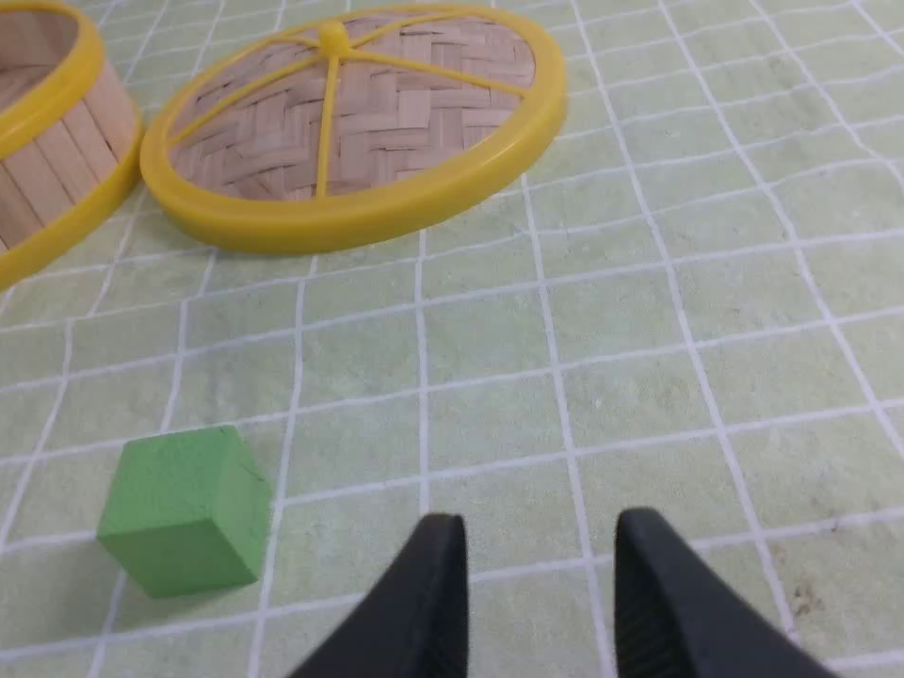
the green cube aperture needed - 0.048 metres
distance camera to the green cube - 0.219 metres
